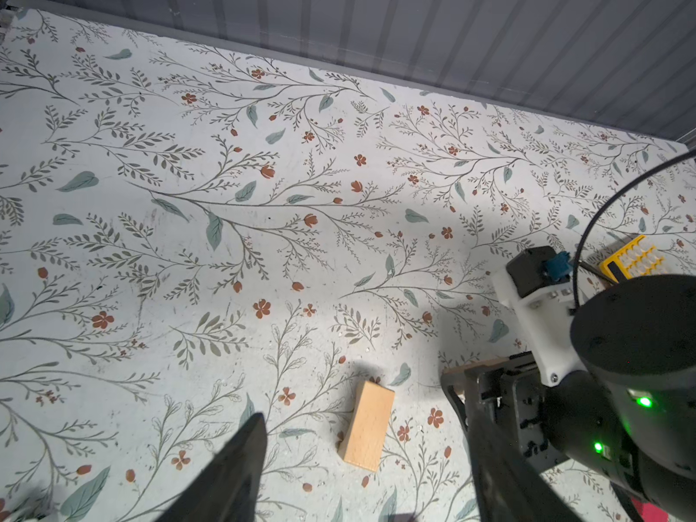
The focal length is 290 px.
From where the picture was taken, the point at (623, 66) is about 457 mm away.
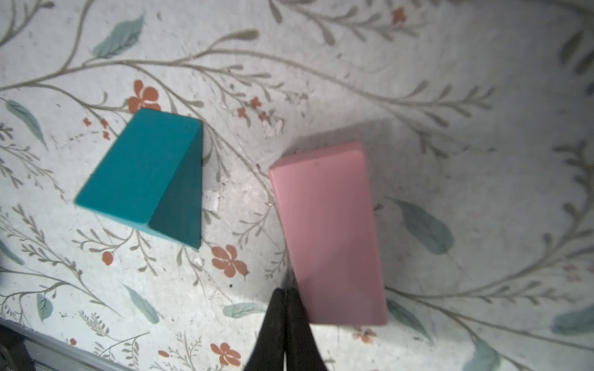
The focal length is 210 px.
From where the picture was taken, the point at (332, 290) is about 72 mm away.
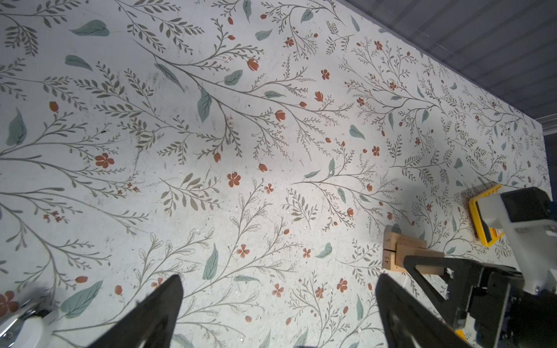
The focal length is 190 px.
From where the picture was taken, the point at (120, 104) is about 207 mm away.
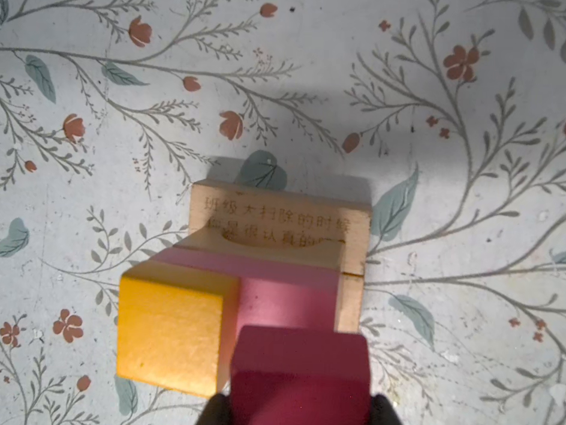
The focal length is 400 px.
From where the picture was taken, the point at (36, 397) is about 227 mm away.
